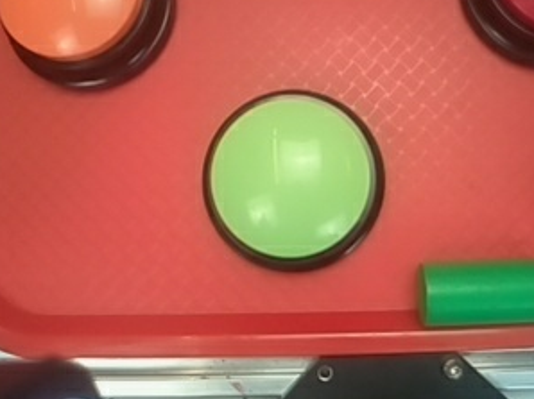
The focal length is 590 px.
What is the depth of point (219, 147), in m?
0.26
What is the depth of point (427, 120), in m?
0.30
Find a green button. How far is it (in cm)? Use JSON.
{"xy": [292, 181], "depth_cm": 26.0}
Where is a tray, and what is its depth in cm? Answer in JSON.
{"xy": [153, 310], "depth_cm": 29.0}
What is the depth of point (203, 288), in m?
0.29
